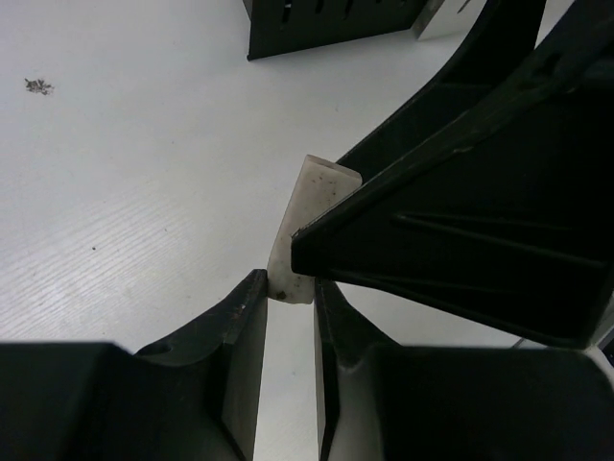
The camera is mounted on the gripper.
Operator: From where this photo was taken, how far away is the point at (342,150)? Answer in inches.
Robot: 14.4 inches
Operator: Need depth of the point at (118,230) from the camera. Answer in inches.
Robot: 12.2 inches
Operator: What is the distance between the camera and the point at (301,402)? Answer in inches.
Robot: 12.3 inches
